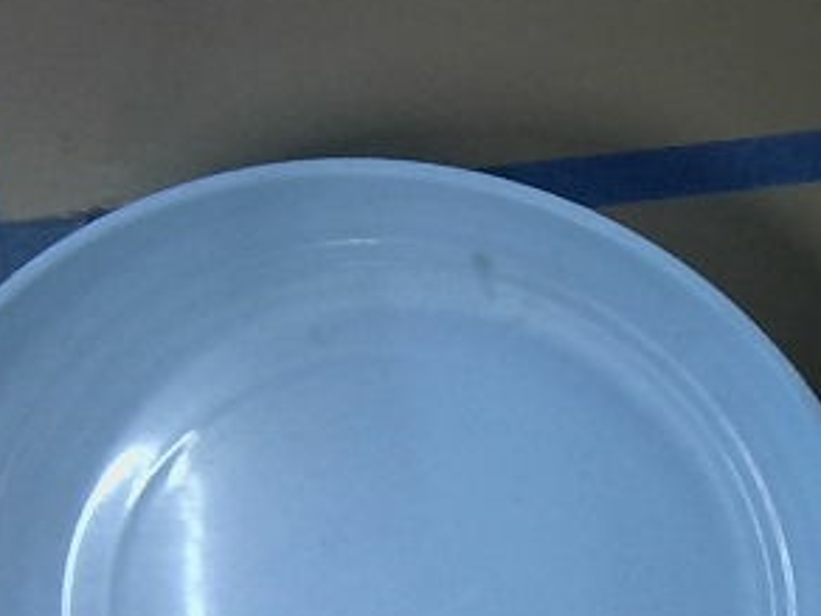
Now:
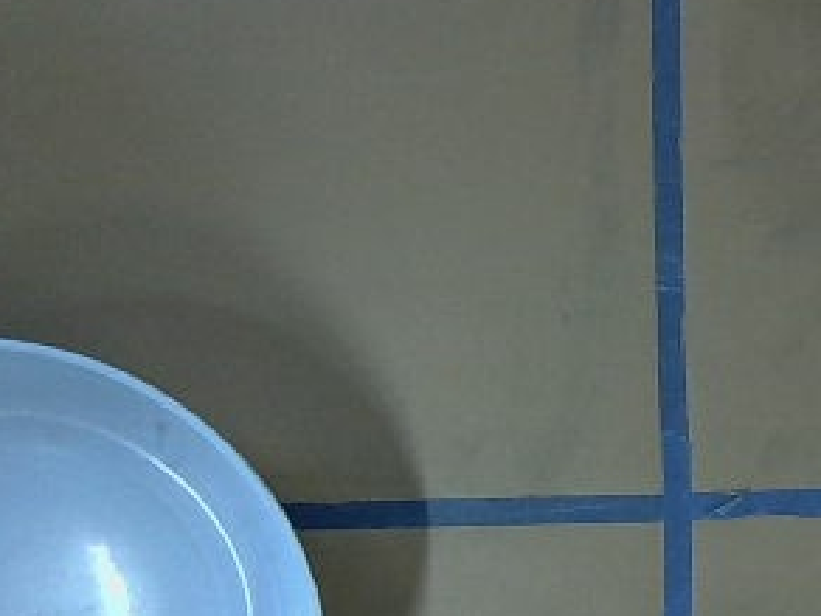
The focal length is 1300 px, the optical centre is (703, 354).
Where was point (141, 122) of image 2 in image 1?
out of view
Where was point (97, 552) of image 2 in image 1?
out of view
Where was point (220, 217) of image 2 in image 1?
out of view
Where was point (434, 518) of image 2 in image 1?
out of view
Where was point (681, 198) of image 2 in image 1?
out of view
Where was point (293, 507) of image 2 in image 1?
out of view
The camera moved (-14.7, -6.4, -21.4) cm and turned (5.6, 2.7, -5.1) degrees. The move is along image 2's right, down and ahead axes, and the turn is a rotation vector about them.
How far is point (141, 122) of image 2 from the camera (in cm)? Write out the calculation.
Same point in image 1: out of view, so can't triangulate
Depth ≈ 44.2 cm
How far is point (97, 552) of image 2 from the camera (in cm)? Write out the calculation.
Same point in image 1: out of view, so can't triangulate
Depth ≈ 45.0 cm
